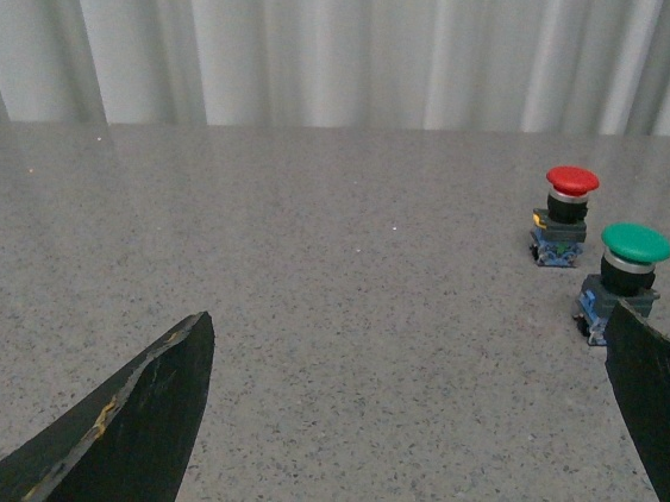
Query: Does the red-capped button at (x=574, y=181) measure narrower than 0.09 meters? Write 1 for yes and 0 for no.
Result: 1
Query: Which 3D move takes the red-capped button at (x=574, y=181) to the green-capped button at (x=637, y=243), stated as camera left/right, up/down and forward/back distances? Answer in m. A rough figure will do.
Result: Right: 0.00 meters; down: 0.04 meters; back: 0.07 meters.
